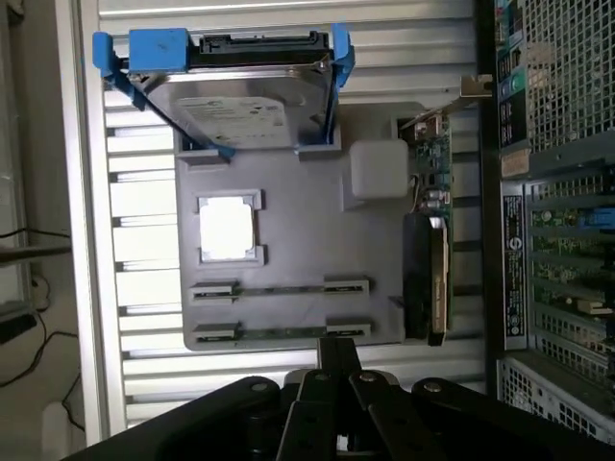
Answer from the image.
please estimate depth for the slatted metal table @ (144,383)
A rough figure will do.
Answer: 337 millimeters
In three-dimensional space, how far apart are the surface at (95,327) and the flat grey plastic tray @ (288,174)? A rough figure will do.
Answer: 221 millimeters
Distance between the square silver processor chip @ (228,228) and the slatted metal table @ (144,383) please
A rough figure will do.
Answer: 163 millimeters
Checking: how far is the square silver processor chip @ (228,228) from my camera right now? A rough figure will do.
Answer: 312 millimeters
